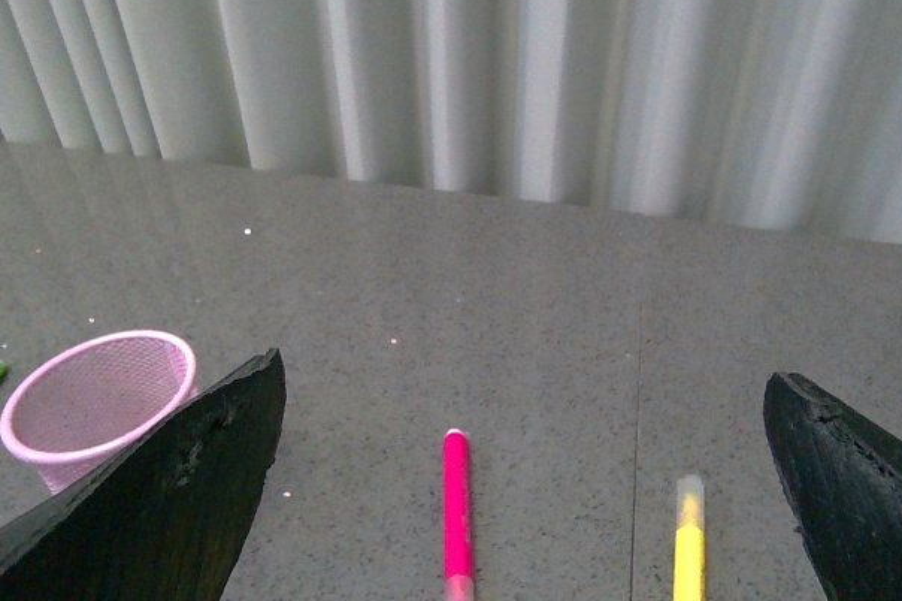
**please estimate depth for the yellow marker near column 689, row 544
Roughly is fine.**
32 cm

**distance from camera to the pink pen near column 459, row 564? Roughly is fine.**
31 cm

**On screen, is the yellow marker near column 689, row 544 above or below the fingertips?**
Below

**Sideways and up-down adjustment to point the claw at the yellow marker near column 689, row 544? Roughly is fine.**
Right by 11 cm and down by 23 cm

